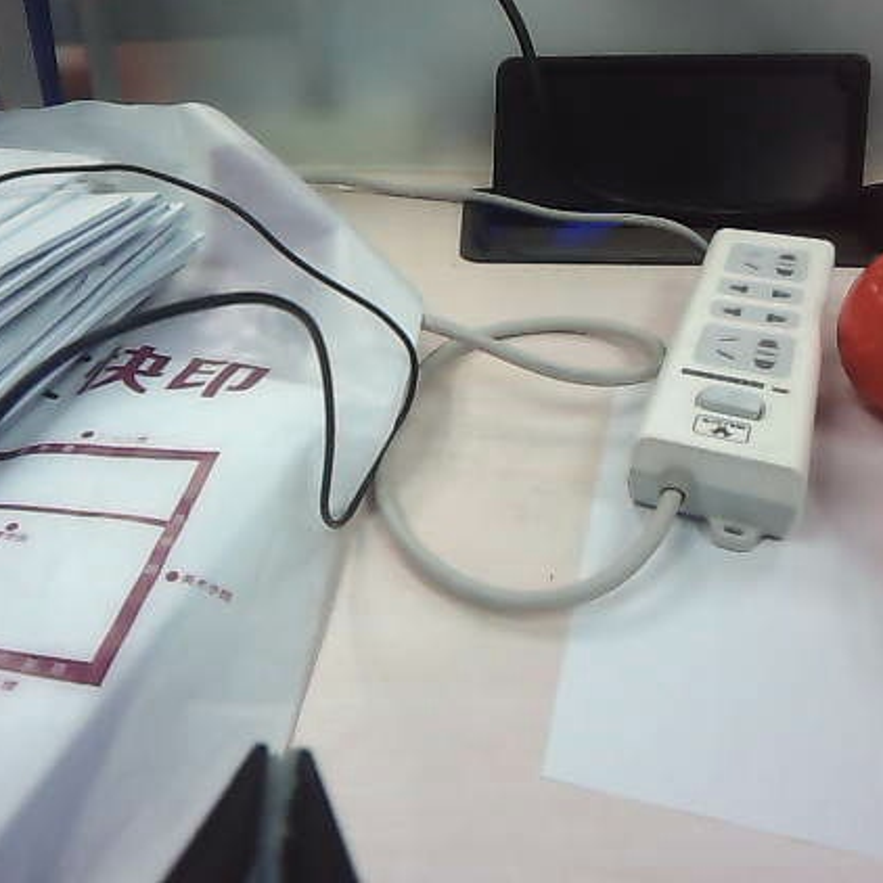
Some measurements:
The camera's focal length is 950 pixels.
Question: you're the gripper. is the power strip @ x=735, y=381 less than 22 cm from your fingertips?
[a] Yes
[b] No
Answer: [b]

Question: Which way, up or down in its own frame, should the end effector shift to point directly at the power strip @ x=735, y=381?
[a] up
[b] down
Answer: [b]

